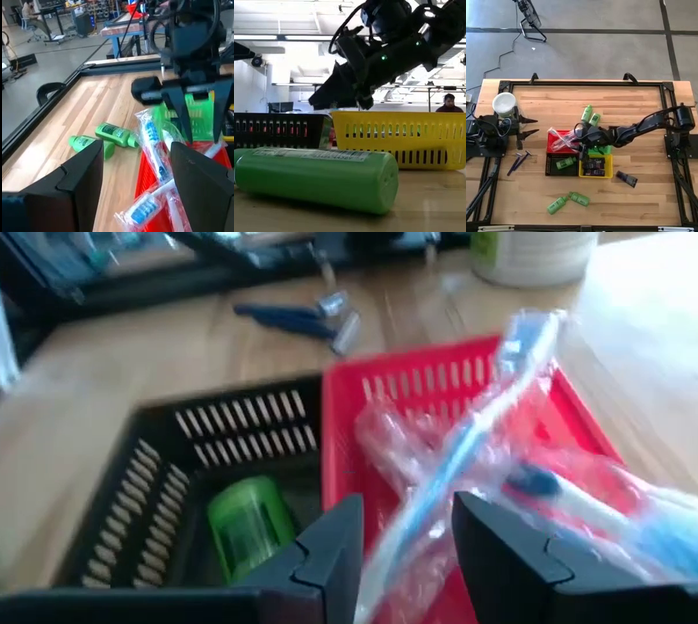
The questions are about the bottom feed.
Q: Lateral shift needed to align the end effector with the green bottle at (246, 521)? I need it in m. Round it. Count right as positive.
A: -0.07
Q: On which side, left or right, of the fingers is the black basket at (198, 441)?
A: left
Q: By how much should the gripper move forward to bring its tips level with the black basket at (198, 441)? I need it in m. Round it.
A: 0.11
